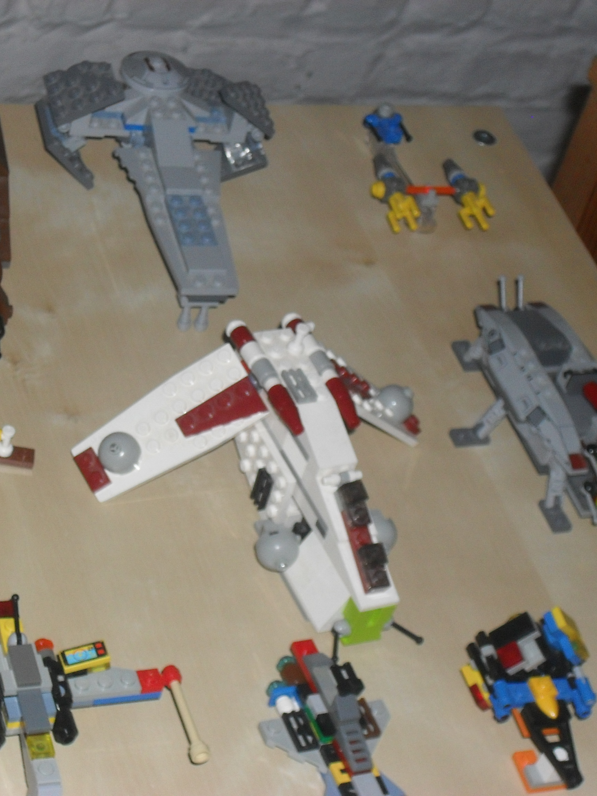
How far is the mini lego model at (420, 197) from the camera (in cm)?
92.9
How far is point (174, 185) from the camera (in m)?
0.829
